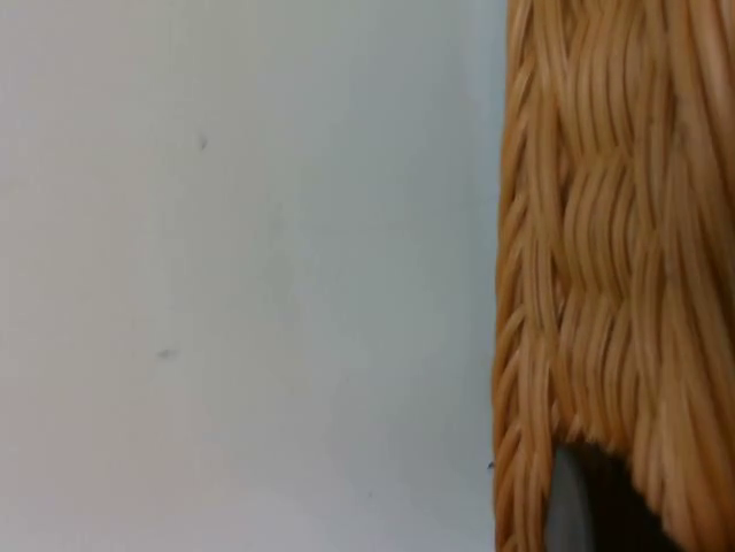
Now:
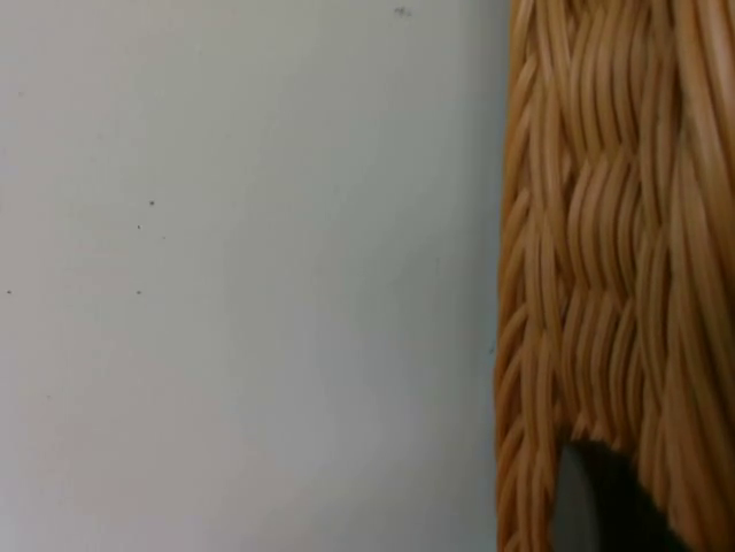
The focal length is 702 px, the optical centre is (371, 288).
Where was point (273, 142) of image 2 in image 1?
[44, 507]
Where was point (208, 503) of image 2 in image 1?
out of view
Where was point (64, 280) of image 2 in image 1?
out of view
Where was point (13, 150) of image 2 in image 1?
out of view
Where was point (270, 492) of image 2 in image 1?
out of view
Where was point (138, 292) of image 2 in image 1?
out of view
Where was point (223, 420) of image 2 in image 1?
out of view
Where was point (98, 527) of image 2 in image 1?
out of view
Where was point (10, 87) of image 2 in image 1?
out of view
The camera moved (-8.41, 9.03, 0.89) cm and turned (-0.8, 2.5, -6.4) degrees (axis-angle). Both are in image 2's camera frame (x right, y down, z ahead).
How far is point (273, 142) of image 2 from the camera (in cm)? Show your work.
In image 1: (44, 507)
Lens distortion: small
Without the rotation = (44, 507) rotated by (0.8, -2.5, 6.4) degrees = (-15, 461)
Disparity in y = 461 − 142 = 319 px
Pixels from centre = 461 − 288 = 173 px
Depth = (focal length × move down − pixels from centre × move ahead) / disparity = (702 × 9.03 − 173 × 0.89) / 319 = (6339.06 − 153.97) / 319 = 6185.09 / 319 = 19.4 cm
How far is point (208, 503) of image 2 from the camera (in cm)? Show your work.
In image 1: out of view, so can't triangulate
Depth by eye ≈ 19.1 cm
